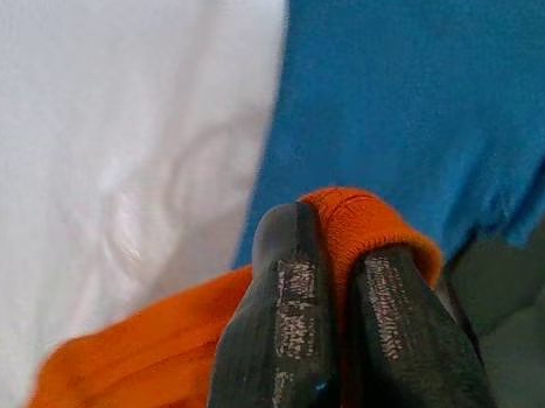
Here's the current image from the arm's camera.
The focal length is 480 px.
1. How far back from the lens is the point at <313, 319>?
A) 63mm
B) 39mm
A
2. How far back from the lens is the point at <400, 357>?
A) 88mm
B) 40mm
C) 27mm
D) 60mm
D
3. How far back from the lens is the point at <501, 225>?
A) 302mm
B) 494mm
B
